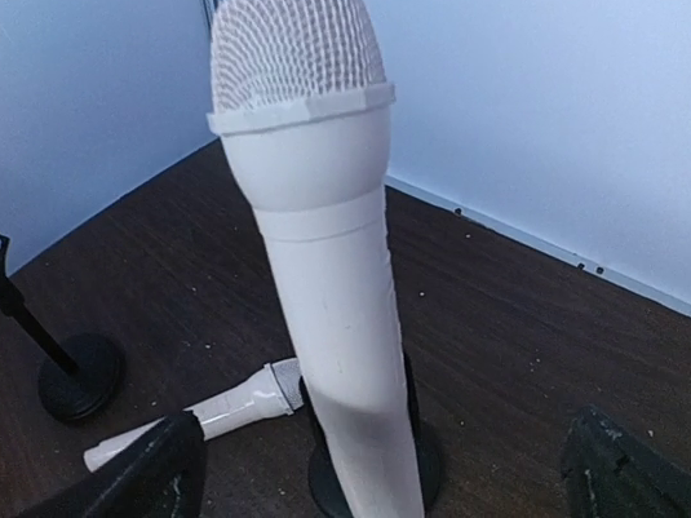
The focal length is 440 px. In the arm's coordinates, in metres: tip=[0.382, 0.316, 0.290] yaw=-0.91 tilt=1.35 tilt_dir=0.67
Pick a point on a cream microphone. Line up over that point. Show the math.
Cream microphone: pixel (302, 92)
Going straight down, the gripper lands at: (392, 513)
Gap right in the image: about -0.015 m
Gap up in the image: about 0.048 m
Image right, in the arm's axes = (cos(yaw), sin(yaw)) = (cos(-0.91), sin(-0.91)) = (0.614, -0.790)
Image up, in the arm's axes = (-sin(yaw), cos(yaw)) = (0.790, 0.614)
Move = gap right * image right + gap up * image up = -0.015 * (0.614, -0.790) + 0.048 * (0.790, 0.614) = (0.029, 0.041) m
New position = tip + move = (0.382, 0.316) + (0.029, 0.041) = (0.411, 0.357) m
Distance to move = sqrt(0.029^2 + 0.041^2) = 0.050 m
Lined up before the move (within 0.02 m)? 0.050 >= 0.02, so no
